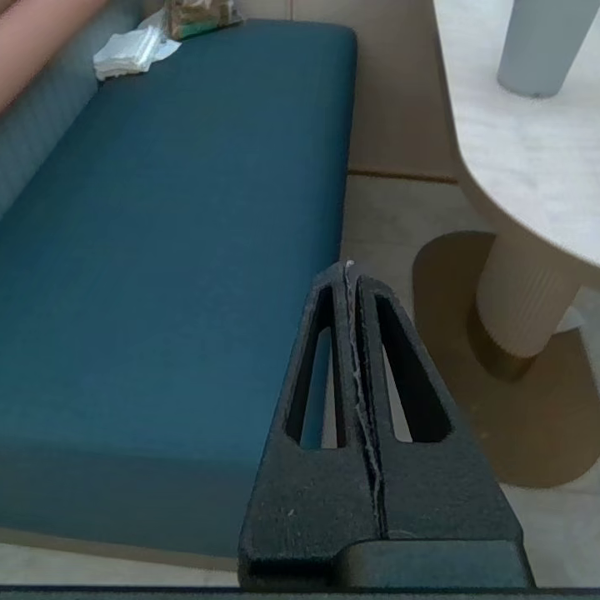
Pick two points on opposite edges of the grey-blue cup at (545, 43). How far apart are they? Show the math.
Real size ≈ 5.9 cm
Opposite edges: (507, 35), (577, 51)
Size in the image = sqrt((577 - 507)^2 + (51 - 35)^2) = 72 px
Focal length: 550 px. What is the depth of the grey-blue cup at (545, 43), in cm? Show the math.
Distance from the camera = focal length * real size / size in the image = 550 * 5.9 / 72 = 45.1 cm
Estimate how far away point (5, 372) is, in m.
0.555
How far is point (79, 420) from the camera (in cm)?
52.0
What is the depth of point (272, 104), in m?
0.946
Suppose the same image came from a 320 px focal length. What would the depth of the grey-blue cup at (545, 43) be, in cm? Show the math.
Distance from the camera = focal length * real size / size in the image = 320 * 5.9 / 72 = 26.2 cm
